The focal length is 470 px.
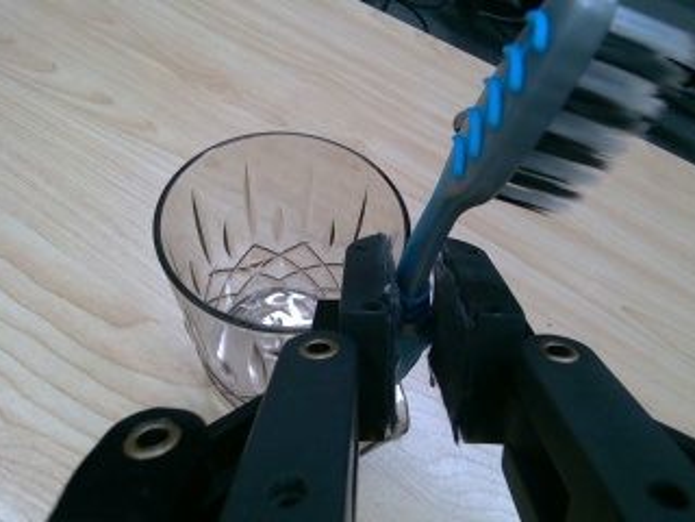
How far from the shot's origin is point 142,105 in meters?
0.313

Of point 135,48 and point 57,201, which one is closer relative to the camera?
point 57,201

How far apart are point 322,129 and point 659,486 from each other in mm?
301

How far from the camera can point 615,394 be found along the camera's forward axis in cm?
6.0

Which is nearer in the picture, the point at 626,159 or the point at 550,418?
the point at 550,418

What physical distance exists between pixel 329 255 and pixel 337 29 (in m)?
0.261

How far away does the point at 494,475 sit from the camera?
0.206 metres

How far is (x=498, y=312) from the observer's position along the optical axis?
7.5 cm

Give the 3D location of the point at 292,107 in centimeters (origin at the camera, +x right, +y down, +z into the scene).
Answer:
(-3.8, -10.7, 33.1)

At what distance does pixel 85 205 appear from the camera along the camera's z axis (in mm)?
263

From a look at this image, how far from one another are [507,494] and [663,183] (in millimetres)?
266

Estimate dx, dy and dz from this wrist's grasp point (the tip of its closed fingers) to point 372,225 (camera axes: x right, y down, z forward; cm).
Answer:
(-0.5, -2.0, 6.9)

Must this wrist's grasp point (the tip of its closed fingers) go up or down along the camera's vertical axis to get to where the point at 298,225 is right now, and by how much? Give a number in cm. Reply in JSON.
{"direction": "up", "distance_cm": 2.2}

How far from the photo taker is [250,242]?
21.0 centimetres

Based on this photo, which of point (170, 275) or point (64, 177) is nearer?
point (170, 275)

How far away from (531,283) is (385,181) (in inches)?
5.82

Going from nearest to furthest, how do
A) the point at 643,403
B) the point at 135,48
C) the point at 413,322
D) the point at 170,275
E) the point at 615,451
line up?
the point at 615,451
the point at 413,322
the point at 170,275
the point at 643,403
the point at 135,48

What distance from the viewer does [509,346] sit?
7.5cm

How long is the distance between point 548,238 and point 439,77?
16.6 cm

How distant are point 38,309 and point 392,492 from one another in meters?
0.181

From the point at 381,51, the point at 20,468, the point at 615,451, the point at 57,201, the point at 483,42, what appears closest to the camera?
the point at 615,451

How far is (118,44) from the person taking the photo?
0.346 metres

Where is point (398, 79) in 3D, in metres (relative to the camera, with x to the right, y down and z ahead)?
(0.040, -0.141, 0.366)

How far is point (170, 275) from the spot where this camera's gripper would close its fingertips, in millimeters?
66

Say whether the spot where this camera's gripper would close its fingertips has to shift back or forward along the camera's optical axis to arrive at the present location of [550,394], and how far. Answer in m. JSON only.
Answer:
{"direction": "back", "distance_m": 0.051}

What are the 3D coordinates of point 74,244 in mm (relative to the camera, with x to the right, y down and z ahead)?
(-139, -8, 248)

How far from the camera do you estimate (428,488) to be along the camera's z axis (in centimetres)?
20.0
